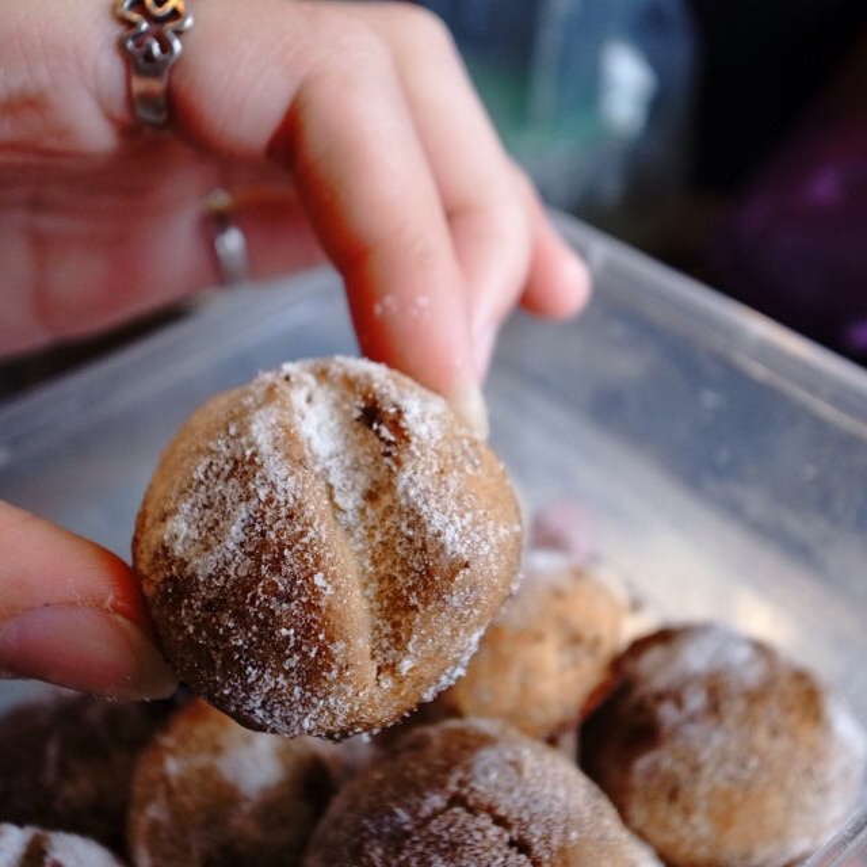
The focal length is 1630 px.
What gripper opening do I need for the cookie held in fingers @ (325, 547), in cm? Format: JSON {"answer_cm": 3.9}
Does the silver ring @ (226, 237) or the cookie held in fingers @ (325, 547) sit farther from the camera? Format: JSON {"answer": "silver ring"}
